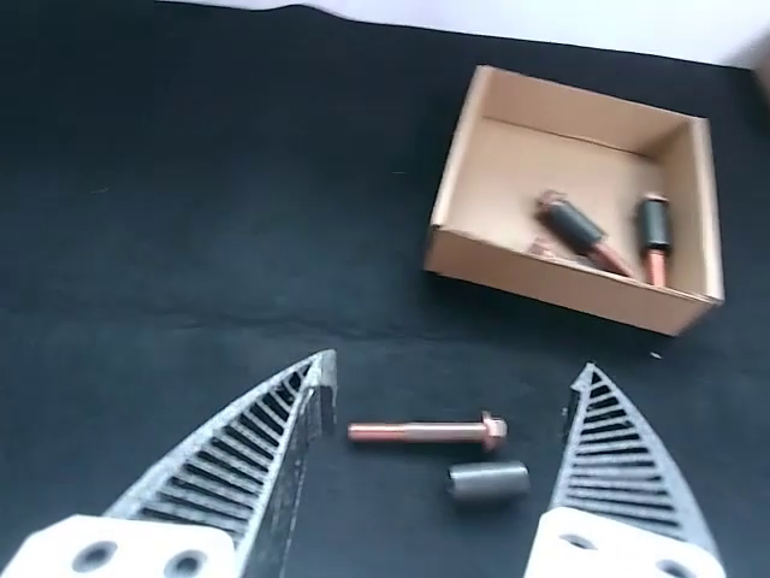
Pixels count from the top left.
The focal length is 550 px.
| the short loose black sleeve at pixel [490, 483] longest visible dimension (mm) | 35 |
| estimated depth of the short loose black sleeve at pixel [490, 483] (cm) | 24 |
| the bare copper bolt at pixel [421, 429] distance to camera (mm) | 259 |
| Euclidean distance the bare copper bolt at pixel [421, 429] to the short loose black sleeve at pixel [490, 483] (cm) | 4 |
